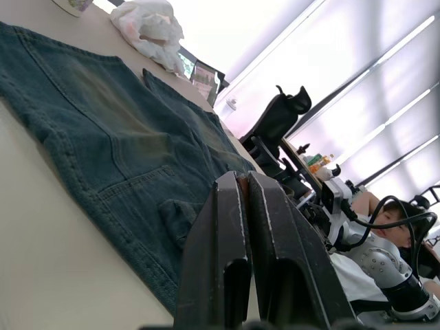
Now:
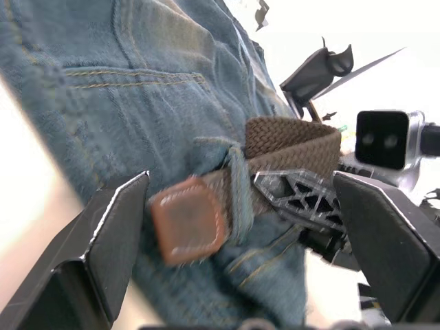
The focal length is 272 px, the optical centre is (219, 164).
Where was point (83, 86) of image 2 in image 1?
[107, 198]
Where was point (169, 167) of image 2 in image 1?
[152, 227]
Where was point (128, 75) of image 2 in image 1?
[125, 184]
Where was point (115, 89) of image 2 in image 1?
[120, 194]
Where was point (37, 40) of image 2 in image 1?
[86, 184]
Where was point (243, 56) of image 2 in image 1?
[196, 139]
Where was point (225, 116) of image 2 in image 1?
[187, 188]
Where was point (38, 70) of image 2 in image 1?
[91, 198]
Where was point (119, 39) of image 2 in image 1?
[117, 165]
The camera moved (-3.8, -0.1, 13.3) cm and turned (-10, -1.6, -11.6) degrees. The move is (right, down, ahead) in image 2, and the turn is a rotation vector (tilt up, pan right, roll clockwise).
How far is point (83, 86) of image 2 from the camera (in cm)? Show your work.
In image 1: (107, 198)
Lens distortion: small
With the camera's turn undone = (107, 198) rotated by (10, 1.6, 11.6) degrees = (116, 128)
Parallax in y = 128 - 86 = 42 px
Pixels from centre = 128 - 164 = -36 px
Depth = (focal length * move down - pixels from centre * move ahead) / parallax = (272 * (-0.1) - (-36) * 13.3) / 42 = (-27.2 - (-478.8)) / 42 = 451.6 / 42 = 10.8 cm
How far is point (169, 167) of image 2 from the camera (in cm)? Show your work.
In image 1: (152, 227)
Lens distortion: small
With the camera's turn undone = (152, 227) rotated by (10, 1.6, 11.6) degrees = (155, 165)
Parallax in x = 155 - 169 = -14 px
Pixels from centre = 155 - 219 = -64 px
Depth = (focal length * move right - pixels from centre * move ahead) / parallax = (272 * (-3.8) - (-64) * 13.3) / (-14) = (-1033.6 - (-851.2)) / (-14) = -182.4 / (-14) = 13.0 cm
